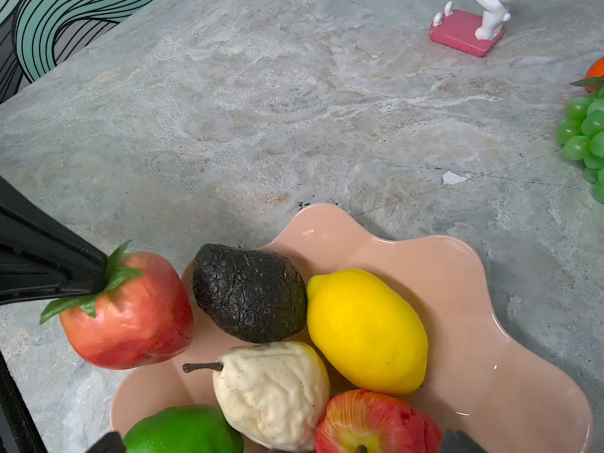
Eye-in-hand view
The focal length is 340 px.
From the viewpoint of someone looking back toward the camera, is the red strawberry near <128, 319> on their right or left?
right

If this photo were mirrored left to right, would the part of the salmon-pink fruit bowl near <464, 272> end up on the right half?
no

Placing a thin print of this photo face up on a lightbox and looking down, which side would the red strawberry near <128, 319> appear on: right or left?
left

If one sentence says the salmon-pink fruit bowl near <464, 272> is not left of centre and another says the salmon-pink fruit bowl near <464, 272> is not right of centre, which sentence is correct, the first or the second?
the first

